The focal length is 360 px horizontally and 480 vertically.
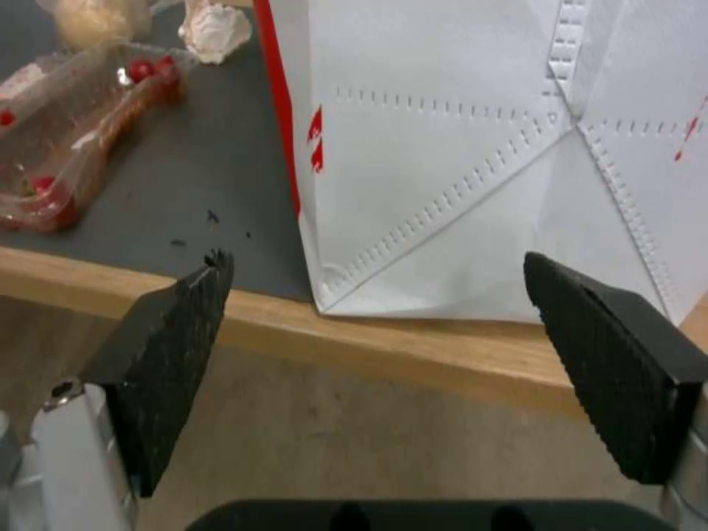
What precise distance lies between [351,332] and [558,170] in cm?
12.2

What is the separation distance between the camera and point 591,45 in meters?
0.128

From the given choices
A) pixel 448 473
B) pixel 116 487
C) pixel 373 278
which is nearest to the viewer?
pixel 116 487

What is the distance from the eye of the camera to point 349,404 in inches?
41.25

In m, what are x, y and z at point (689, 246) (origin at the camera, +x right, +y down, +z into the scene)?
(0.154, -0.007, 0.165)

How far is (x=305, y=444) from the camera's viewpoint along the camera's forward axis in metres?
0.981

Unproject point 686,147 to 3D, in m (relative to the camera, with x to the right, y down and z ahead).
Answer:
(0.131, -0.036, 0.141)

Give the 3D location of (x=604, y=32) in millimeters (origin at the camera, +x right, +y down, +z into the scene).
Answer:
(87, -62, 125)

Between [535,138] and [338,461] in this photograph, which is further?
[338,461]

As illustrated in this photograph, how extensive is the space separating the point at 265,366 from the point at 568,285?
1.082m

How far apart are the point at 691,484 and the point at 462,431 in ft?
3.337

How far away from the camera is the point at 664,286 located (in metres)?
0.177

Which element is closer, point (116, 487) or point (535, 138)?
point (116, 487)

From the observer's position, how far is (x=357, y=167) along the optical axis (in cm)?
16.8

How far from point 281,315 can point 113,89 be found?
0.925 ft

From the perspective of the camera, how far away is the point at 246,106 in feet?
1.121

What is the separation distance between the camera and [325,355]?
0.214 metres

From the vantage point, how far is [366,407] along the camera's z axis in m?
1.043

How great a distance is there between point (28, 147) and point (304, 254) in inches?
9.47

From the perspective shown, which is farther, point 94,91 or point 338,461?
point 338,461

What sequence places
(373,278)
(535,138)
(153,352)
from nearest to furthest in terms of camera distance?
1. (153,352)
2. (535,138)
3. (373,278)

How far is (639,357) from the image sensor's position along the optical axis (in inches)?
3.10

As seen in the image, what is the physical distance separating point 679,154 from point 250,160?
0.267 metres
